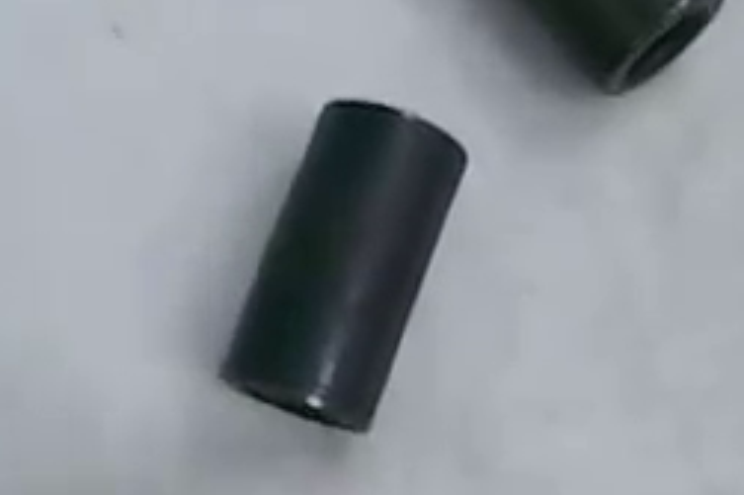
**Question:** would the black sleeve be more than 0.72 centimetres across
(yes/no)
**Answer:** yes

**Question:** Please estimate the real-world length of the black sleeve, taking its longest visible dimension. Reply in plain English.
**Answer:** The longest visible dimension of the black sleeve is 4 centimetres.

